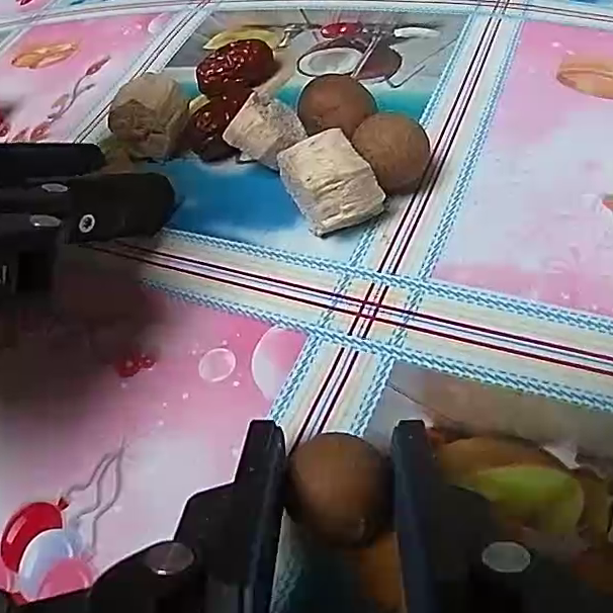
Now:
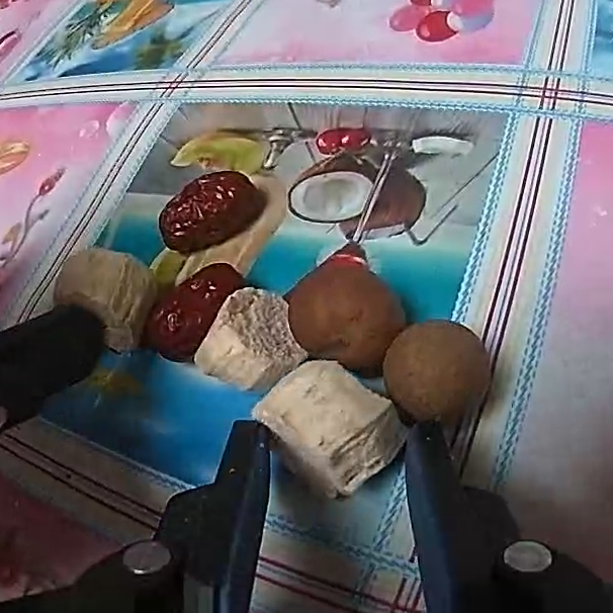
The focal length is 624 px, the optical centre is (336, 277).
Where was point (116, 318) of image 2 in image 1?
[160, 123]
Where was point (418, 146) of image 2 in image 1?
[398, 33]
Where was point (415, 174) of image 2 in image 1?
[394, 48]
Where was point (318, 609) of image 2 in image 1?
[303, 307]
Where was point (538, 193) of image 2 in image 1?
[486, 59]
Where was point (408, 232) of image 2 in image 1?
[387, 80]
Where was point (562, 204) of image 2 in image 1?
[504, 66]
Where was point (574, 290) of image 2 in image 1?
[508, 114]
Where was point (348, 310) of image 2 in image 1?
[341, 98]
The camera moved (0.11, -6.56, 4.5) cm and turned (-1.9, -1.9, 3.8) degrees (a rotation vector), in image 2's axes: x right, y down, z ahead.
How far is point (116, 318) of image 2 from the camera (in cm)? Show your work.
Match in image 1: (160, 123)
Lens distortion: too large to triangulate
Estimated depth ≈ 15.5 cm
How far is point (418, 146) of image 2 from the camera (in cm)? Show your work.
Match in image 1: (398, 33)
Lens distortion: too large to triangulate
Estimated depth ≈ 18.2 cm
